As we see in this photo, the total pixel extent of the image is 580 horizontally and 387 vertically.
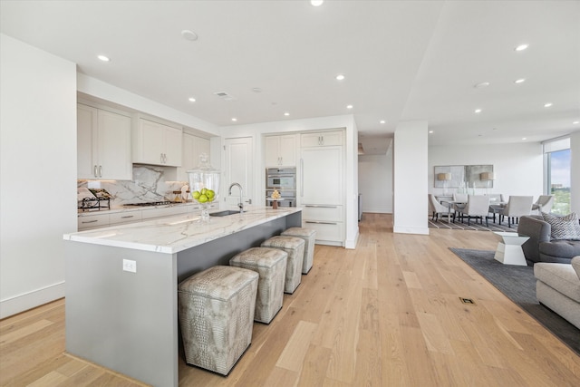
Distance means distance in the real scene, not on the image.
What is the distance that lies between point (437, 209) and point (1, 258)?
9.62 m

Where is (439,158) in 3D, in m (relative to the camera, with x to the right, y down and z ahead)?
(5.96, -1.40, 9.32)

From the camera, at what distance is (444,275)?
10.4 ft

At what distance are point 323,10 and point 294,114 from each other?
263 centimetres

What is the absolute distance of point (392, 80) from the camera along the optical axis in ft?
9.87

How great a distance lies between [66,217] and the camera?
259 centimetres

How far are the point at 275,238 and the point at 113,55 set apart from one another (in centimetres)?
265

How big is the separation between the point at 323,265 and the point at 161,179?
3538 mm

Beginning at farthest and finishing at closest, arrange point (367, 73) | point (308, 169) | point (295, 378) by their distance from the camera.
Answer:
point (308, 169) → point (367, 73) → point (295, 378)

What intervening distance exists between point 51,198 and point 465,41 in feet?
15.5

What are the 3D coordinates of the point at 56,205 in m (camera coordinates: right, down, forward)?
(-2.50, 0.13, 2.51)

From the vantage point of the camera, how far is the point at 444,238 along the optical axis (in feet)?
17.6

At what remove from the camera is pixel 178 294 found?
1.51 metres

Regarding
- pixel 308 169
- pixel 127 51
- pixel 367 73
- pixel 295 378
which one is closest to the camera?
pixel 295 378

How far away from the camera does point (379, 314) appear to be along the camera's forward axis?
87.8 inches

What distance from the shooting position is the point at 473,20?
2.22 metres

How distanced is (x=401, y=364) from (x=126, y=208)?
147 inches

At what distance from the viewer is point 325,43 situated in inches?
88.7

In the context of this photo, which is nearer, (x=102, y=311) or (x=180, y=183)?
(x=102, y=311)

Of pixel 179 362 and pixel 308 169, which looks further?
pixel 308 169

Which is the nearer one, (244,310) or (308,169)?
(244,310)

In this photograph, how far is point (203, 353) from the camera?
152cm

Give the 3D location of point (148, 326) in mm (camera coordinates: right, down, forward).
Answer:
(-850, 799, 1407)
